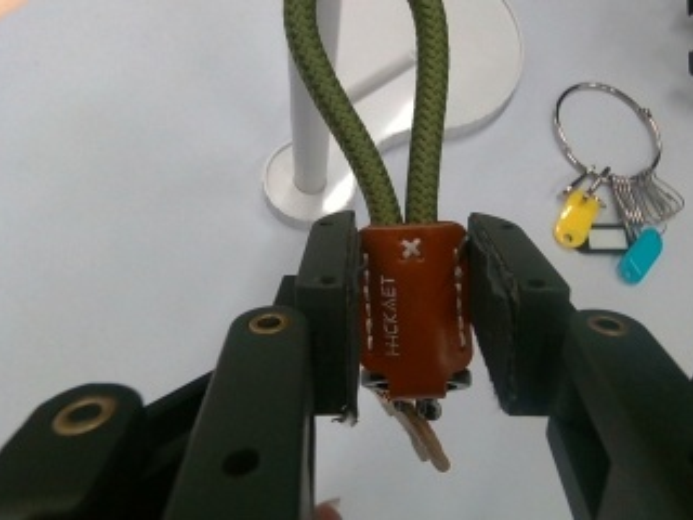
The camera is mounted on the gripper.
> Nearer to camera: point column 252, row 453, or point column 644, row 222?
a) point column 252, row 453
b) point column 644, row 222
a)
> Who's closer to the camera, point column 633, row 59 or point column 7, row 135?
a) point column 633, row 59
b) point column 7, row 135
b)
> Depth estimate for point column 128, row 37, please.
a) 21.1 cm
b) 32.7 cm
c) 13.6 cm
b)
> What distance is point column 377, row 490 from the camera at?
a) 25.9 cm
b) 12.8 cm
a)
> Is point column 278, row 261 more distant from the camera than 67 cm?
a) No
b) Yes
a)
